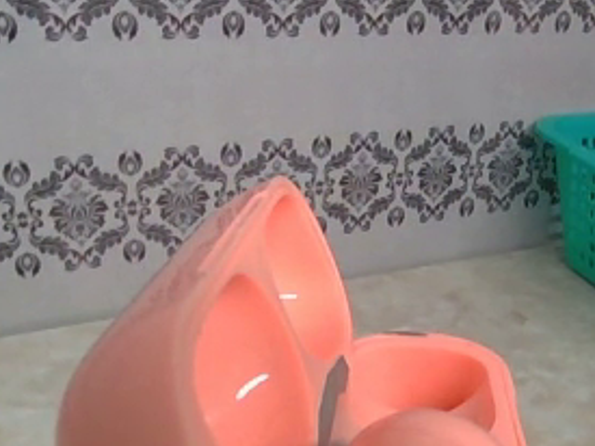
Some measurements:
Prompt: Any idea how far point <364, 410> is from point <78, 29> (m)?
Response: Close to 0.407 meters.

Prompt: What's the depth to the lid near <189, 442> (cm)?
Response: The depth is 5.7 centimeters.

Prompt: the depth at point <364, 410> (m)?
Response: 0.093 meters, roughly.

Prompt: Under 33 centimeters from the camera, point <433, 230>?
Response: nope

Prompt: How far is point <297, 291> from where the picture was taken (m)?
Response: Close to 0.097 meters.

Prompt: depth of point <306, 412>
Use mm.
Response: I'd estimate 78 millimeters.

